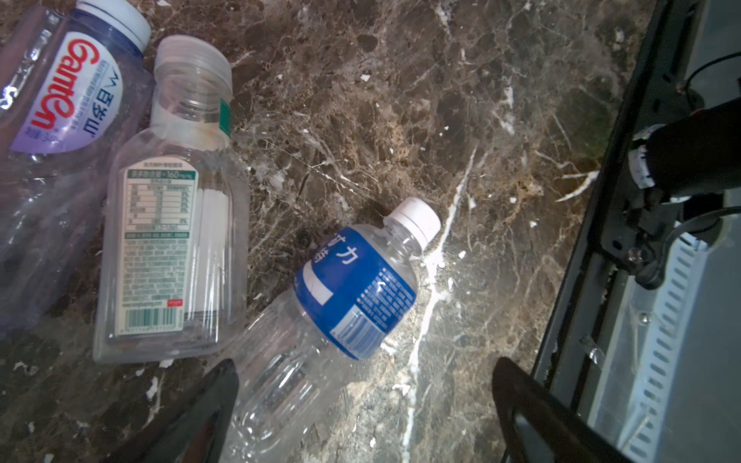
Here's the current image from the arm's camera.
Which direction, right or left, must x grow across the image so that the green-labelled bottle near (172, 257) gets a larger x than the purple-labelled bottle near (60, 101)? Right.
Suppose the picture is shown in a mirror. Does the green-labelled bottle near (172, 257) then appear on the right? Yes.
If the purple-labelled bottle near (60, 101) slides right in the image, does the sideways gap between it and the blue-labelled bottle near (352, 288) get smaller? Yes.
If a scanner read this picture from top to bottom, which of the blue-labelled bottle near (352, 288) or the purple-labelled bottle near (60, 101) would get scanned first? The purple-labelled bottle.
